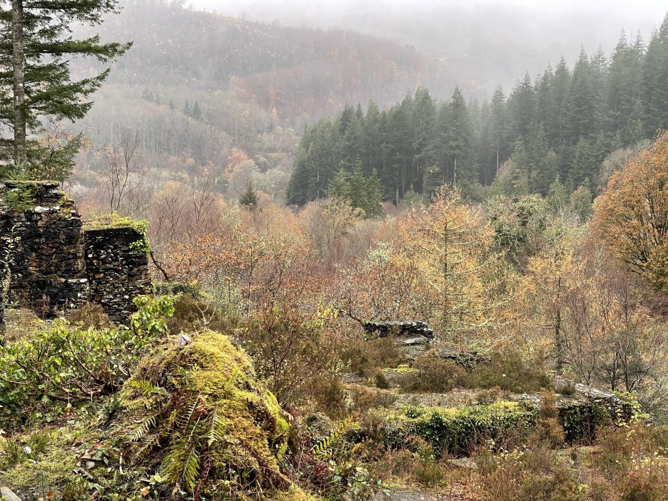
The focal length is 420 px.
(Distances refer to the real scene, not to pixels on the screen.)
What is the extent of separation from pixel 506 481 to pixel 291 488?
3491 mm

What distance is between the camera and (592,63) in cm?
6494

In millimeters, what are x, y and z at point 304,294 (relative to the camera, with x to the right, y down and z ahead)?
(-1179, 1788, 17156)

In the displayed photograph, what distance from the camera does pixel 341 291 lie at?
1798 centimetres

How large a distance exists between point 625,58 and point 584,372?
6404 cm

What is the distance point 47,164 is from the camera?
1212cm

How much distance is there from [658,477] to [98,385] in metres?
6.40

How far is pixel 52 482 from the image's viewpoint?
2354 mm

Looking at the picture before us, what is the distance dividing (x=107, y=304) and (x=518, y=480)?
888 cm

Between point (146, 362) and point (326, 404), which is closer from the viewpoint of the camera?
point (146, 362)

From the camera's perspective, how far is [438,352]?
426 inches

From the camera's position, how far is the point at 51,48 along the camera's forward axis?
37.8 ft

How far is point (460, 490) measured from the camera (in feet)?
16.1

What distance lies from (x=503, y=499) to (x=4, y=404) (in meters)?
4.90

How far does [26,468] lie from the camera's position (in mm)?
2480

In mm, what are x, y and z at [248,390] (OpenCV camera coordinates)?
(-532, 868, 2621)

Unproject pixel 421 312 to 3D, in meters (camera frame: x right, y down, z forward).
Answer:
(3.84, 2.75, 18.64)

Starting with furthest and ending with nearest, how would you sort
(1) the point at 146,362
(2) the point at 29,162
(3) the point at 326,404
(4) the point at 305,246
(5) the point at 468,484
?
(4) the point at 305,246 > (2) the point at 29,162 > (3) the point at 326,404 > (5) the point at 468,484 > (1) the point at 146,362

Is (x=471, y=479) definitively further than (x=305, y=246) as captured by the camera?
No

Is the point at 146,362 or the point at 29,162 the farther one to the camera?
the point at 29,162

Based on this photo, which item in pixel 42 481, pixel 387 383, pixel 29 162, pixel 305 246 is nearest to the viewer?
pixel 42 481

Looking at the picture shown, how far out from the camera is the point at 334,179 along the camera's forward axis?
5034cm

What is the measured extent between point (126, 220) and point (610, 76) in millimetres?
67184
